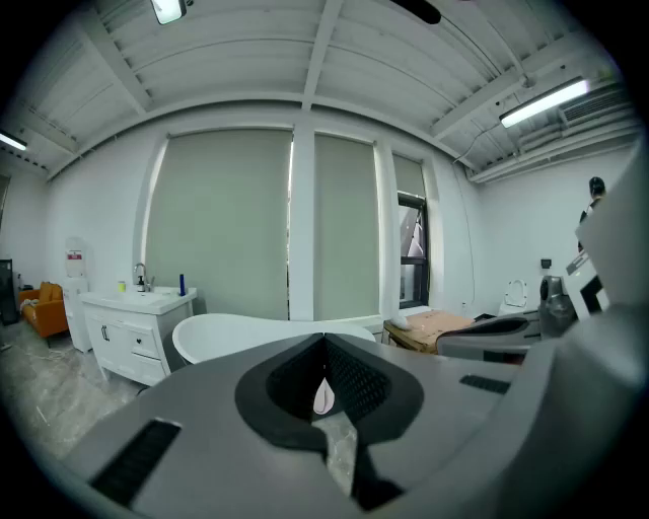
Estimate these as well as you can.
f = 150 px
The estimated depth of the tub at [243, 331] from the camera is 4 ft.
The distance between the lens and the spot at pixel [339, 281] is 5 ft.
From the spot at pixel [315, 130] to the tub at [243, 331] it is 7 ft.
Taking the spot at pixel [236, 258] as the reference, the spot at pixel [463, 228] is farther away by 2 ft.
